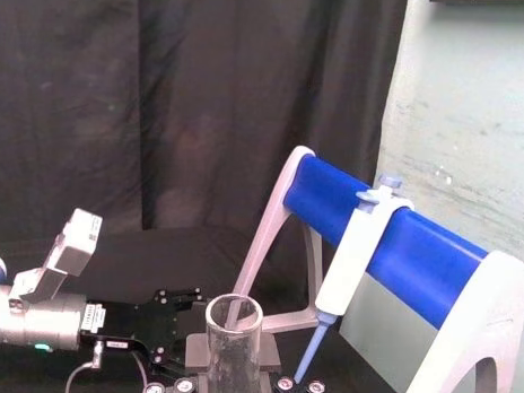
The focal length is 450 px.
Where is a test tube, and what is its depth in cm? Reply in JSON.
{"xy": [234, 339], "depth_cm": 13.0}
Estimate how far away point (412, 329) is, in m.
0.908
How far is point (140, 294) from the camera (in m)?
0.716
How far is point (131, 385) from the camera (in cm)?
52.8
